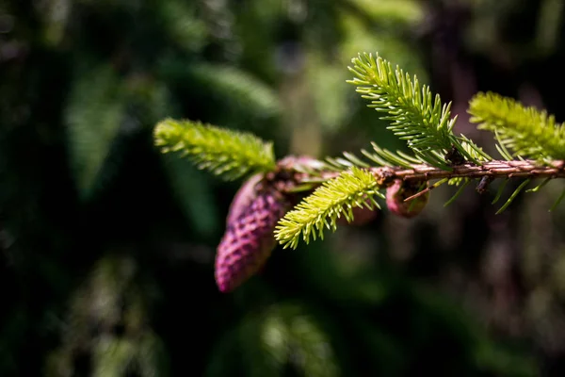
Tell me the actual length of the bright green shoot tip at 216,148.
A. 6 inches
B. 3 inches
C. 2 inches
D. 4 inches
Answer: C
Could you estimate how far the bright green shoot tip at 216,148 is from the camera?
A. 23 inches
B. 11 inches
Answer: B
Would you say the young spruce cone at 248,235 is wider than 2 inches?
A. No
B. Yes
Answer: A
